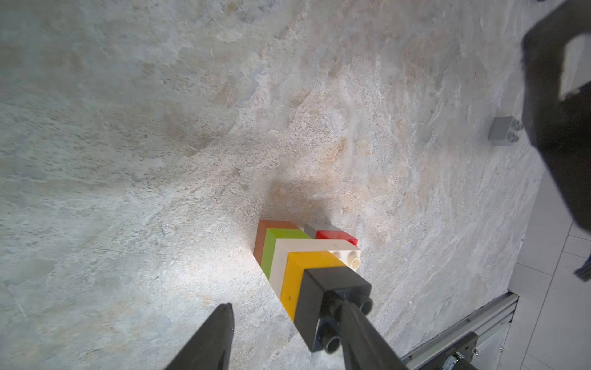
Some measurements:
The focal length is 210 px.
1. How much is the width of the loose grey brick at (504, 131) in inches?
I'd say 1.5 inches.
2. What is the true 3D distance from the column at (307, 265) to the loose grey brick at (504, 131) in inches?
I get 14.0 inches.
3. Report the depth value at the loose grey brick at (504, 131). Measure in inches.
Approximately 11.1 inches.
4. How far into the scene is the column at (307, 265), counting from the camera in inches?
4.4 inches, roughly.
